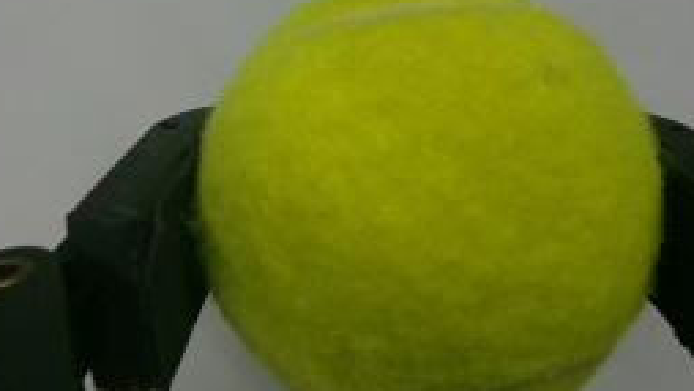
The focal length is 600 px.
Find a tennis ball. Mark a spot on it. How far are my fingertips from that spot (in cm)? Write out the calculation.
Where the fingertips would meet: pixel (412, 146), depth ~ 11.2 cm
Tennis ball: pixel (427, 173), depth ~ 6.6 cm
Ahead = object depth - fingertip depth = 6.6 - 11.2 = -4.6 cm
Right of the fingertips ~ -0.2 cm
Down from the fingertips ~ 0.0 cm
Straight-line distance = sqrt(ahead**2 + right**2 + down**2) = sqrt((-4.6)**2 + (-0.2)**2 + 0.0**2) = 4.6 cm
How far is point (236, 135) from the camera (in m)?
0.074
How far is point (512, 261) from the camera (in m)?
0.065
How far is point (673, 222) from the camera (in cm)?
8.3
